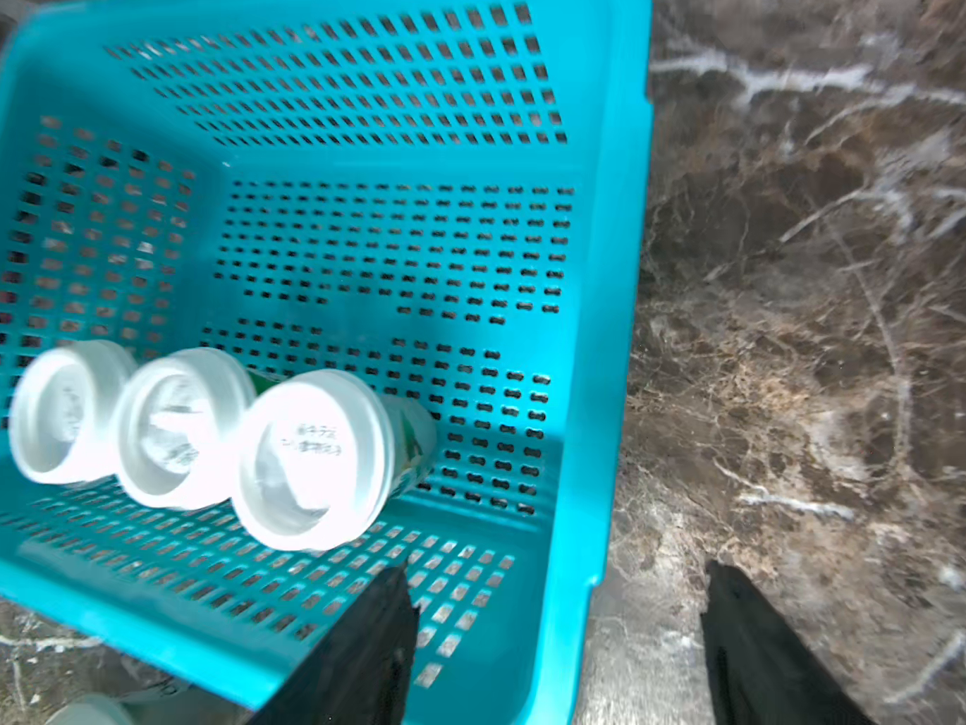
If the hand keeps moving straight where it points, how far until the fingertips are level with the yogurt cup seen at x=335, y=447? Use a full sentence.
The forward offset of the yogurt cup seen at x=335, y=447 from the gripper's fingertips along the gripper's pointing direction is 9.6 centimeters.
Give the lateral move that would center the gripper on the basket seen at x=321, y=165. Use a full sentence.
I need to move sideways to line up with the basket, and the move is 15.7 centimeters left.
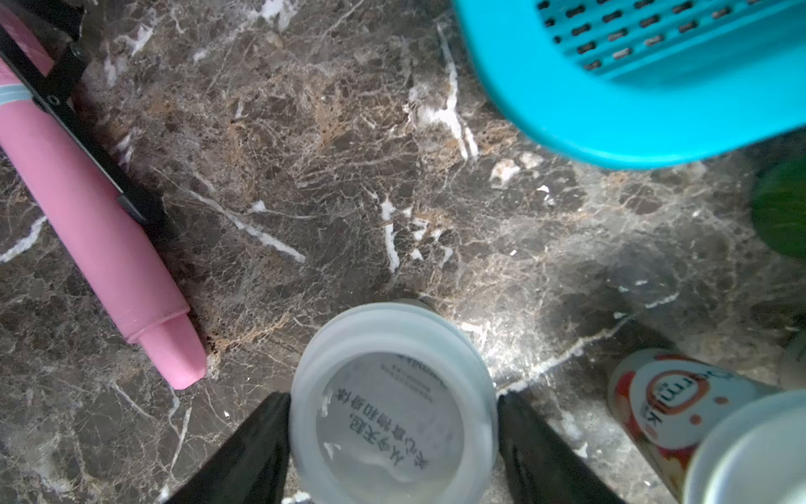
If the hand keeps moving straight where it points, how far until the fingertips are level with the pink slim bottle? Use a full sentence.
The forward offset of the pink slim bottle from the gripper's fingertips along the gripper's pointing direction is 7.5 centimeters.
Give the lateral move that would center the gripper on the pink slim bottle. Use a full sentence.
I need to move sideways to line up with the pink slim bottle, and the move is 15.7 centimeters left.
